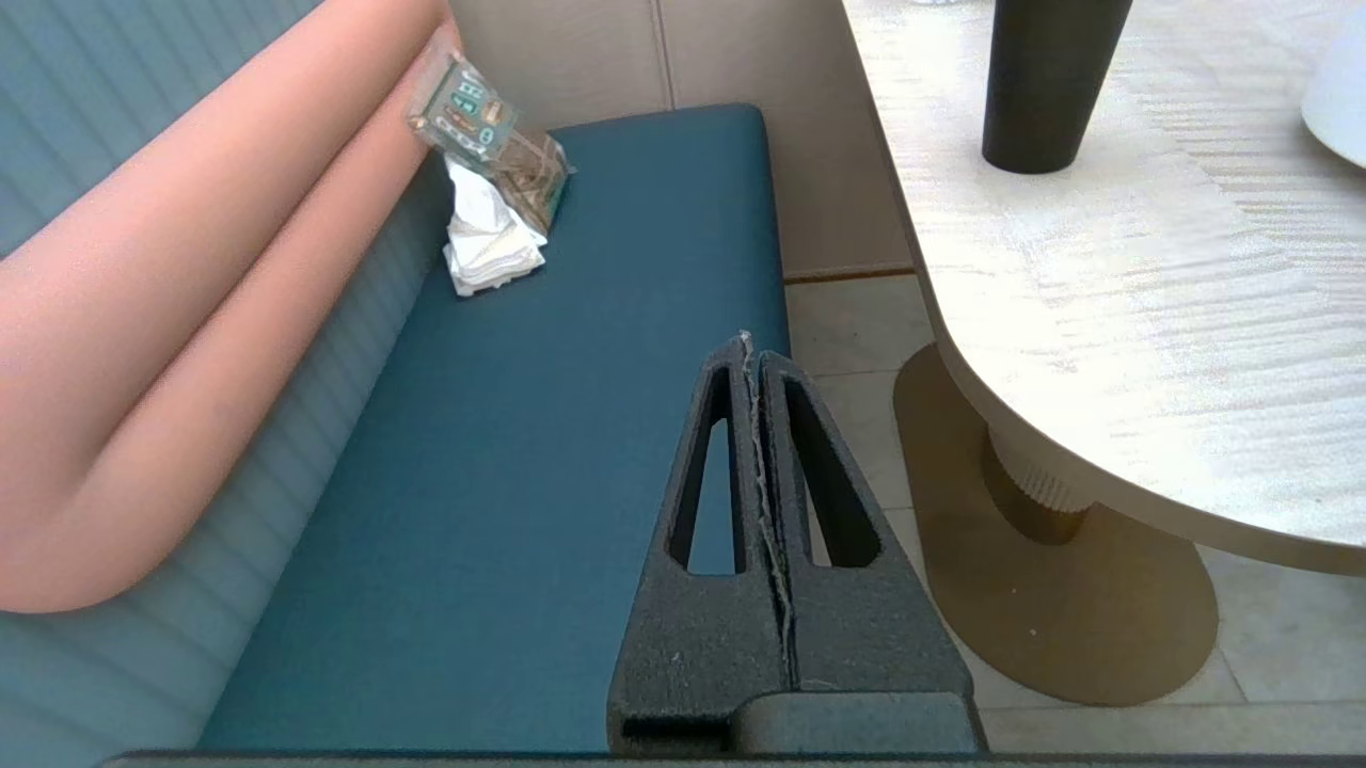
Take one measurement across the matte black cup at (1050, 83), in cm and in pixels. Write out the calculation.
Actual size ~ 6.4 cm
Endpoints: (988, 77), (1099, 89)
Apparent size = sqrt((1099 - 988)**2 + (89 - 77)**2) = 112 px
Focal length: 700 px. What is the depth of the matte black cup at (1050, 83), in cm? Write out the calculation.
Distance from the camera = focal length * actual size / apparent size = 700 * 6.4 / 112 = 40.0 cm
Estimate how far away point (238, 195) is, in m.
0.620
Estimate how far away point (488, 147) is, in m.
0.961
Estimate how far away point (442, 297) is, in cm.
91.4
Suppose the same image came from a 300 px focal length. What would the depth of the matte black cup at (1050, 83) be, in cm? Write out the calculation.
Distance from the camera = focal length * actual size / apparent size = 300 * 6.4 / 112 = 17.1 cm
